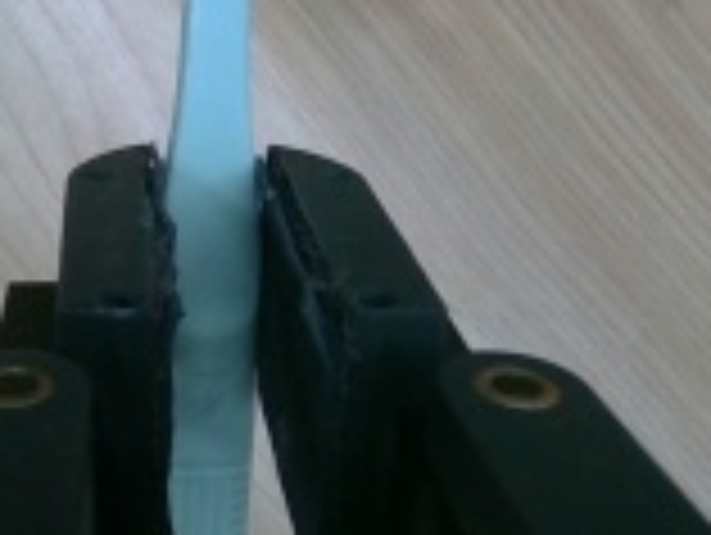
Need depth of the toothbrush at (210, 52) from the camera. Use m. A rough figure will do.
0.10
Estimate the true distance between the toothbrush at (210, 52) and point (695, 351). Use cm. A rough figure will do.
16
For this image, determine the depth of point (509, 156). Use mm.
220
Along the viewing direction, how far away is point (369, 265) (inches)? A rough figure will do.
3
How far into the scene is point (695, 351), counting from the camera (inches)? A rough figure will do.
9
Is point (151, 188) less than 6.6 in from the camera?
Yes.
